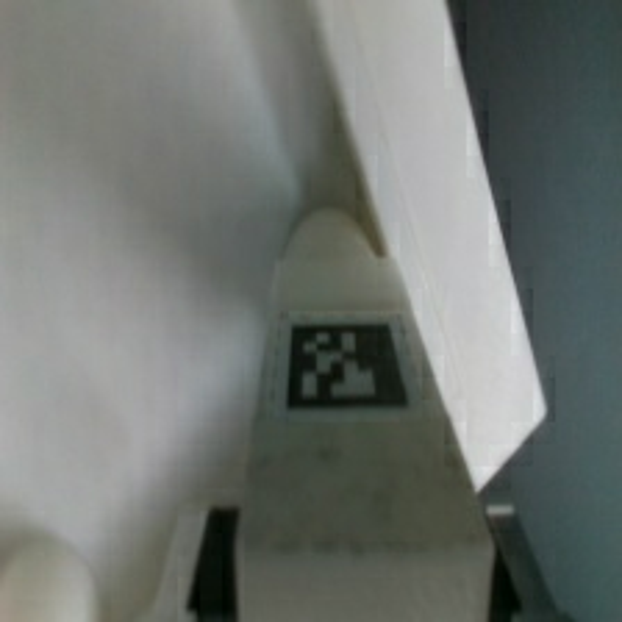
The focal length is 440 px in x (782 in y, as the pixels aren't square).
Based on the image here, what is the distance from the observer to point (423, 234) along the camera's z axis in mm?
114

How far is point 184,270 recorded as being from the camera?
13.8 centimetres

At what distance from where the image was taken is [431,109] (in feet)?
0.356

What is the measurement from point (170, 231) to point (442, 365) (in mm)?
84

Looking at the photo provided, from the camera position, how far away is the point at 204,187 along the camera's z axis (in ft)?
0.439

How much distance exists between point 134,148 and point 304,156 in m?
0.050

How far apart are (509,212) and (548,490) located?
6.5cm

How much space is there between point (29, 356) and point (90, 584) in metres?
0.048

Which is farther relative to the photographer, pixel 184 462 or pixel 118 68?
pixel 184 462

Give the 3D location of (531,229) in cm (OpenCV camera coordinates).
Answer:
(7.3, -1.5, 14.8)

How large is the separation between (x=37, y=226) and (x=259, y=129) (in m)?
0.068

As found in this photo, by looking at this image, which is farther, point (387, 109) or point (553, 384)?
point (553, 384)

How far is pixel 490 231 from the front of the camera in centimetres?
11.6

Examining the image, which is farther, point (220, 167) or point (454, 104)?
point (220, 167)

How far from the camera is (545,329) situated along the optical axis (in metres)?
0.155

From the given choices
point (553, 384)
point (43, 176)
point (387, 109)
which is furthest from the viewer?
point (553, 384)

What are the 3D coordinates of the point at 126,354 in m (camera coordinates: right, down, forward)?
(-0.060, 0.009, 0.140)

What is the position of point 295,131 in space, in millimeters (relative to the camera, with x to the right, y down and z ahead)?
(-6, -30, 133)

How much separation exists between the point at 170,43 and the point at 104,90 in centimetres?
2.1

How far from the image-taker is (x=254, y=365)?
14.5cm

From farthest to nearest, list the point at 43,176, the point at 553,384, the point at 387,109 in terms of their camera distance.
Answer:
the point at 553,384 → the point at 43,176 → the point at 387,109

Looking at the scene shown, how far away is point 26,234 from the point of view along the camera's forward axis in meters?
0.131

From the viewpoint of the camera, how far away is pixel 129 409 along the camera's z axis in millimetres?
144
